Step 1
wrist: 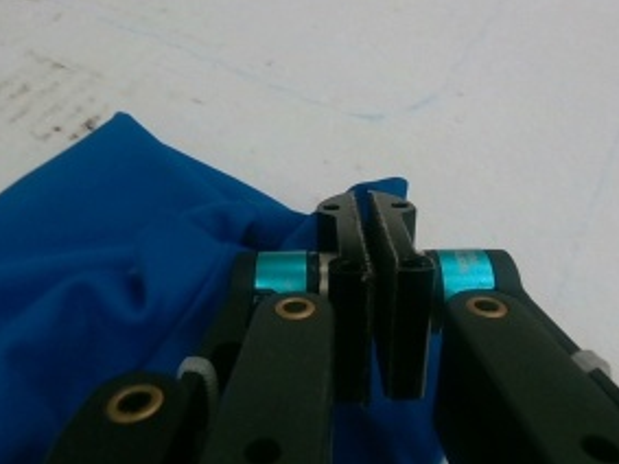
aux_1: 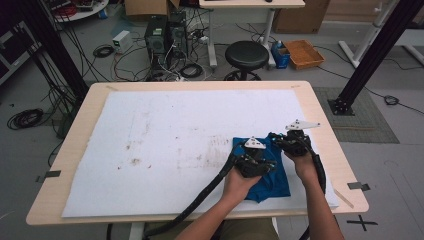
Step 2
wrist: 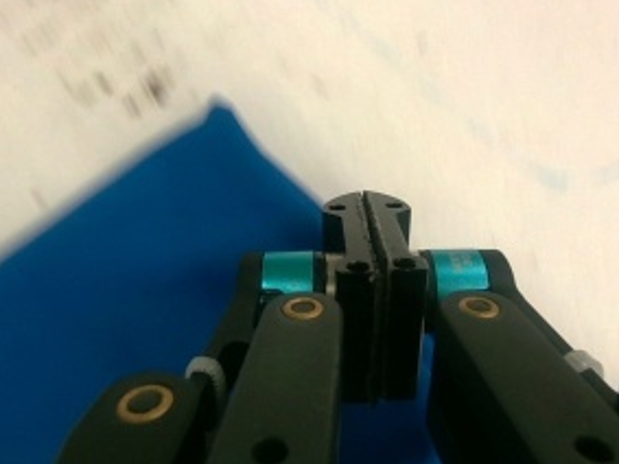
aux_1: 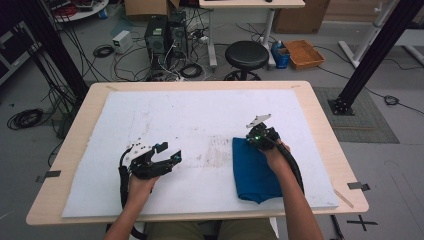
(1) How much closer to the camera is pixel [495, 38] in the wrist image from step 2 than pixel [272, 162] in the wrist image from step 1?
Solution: 0.027m.
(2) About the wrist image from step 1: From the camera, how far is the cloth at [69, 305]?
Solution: Roughly 0.125m.
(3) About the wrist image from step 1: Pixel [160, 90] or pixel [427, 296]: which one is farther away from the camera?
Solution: Pixel [160, 90].
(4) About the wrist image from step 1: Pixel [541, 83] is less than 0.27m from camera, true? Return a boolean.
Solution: True
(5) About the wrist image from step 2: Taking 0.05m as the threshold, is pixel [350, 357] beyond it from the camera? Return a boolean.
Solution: True
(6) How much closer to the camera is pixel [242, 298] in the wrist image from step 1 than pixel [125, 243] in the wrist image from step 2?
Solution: 0.028m.
